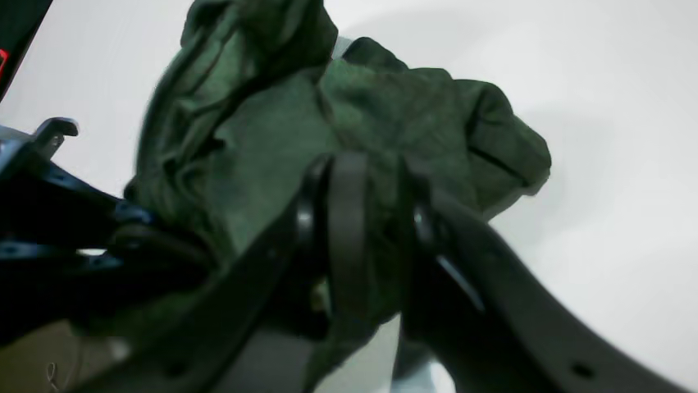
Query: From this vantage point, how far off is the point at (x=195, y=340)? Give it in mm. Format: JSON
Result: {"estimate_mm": 66}
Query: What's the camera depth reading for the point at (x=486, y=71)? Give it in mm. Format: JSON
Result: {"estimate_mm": 222}
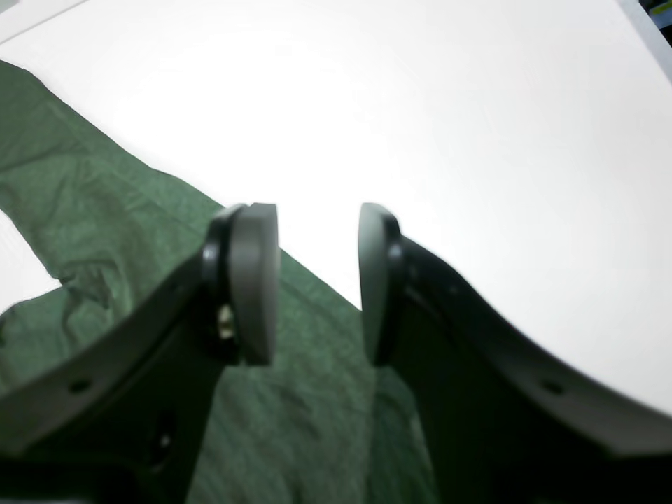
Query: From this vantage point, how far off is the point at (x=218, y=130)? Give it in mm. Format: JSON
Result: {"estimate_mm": 326}
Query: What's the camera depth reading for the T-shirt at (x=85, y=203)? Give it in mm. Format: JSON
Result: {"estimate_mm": 337}
